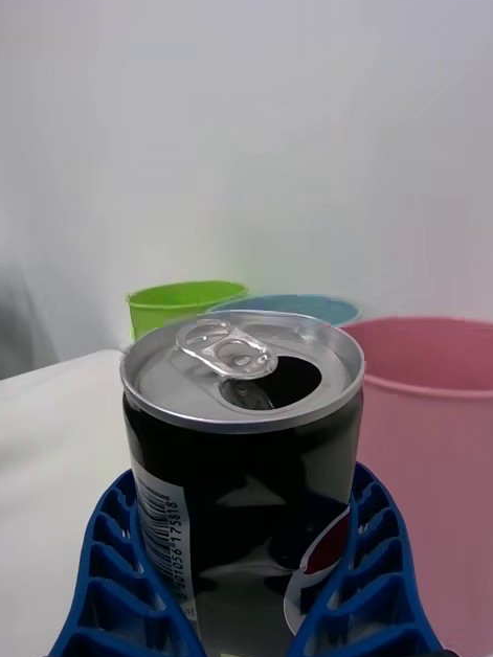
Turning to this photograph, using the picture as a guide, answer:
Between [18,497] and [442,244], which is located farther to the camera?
[18,497]

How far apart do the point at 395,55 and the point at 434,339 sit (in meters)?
0.271

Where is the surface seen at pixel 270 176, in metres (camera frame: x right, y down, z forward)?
(0.031, -0.198, 0.536)

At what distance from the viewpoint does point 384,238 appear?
1.438 ft

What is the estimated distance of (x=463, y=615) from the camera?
0.291 meters

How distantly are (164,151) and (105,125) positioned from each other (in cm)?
22.8

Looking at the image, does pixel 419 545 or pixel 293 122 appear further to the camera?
pixel 293 122

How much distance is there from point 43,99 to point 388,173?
986mm

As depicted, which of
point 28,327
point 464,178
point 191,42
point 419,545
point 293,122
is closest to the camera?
point 419,545

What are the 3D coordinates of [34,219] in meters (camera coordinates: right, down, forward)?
(-0.678, -0.349, 1.298)

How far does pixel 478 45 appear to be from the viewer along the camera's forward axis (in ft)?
1.113

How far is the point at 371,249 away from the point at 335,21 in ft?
0.779

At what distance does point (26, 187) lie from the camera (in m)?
1.283

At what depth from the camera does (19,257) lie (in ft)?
5.092

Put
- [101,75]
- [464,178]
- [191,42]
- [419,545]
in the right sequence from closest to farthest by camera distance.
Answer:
[419,545] < [464,178] < [191,42] < [101,75]

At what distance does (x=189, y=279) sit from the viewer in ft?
2.387

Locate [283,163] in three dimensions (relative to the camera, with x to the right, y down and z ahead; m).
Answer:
(0.046, -0.206, 0.515)

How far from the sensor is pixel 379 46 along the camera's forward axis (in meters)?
0.396

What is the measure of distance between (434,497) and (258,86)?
49.8cm

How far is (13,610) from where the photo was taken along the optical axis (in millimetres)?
363

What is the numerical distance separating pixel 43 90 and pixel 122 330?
635 millimetres

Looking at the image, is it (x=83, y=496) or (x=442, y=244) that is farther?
(x=83, y=496)

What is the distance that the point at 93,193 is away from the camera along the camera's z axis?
36.97 inches
